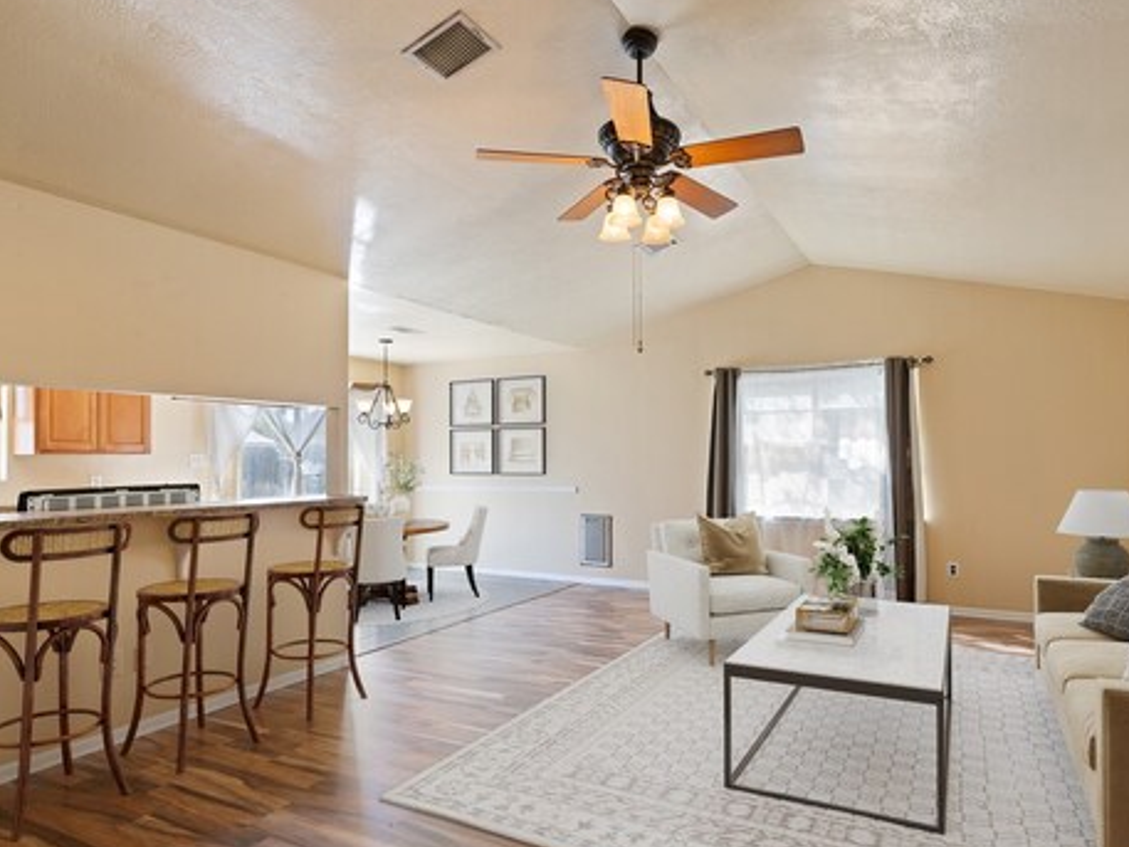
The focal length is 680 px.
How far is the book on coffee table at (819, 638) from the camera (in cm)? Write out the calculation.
Opposite edges: (784, 634), (863, 633)
True size ≈ 35.7 cm
Size in the image = √((863 − 784)² + (634 − 633)²) = 79 px
Distance from the camera = focal length × true size / size in the image = 680 × 35.7 / 79 = 307.3 cm
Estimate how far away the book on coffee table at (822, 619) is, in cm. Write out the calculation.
Opposite edges: (793, 615), (859, 617)
True size ≈ 30.3 cm
Size in the image = √((859 − 793)² + (617 − 615)²) = 66 px
Distance from the camera = focal length × true size / size in the image = 680 × 30.3 / 66 = 312.2 cm
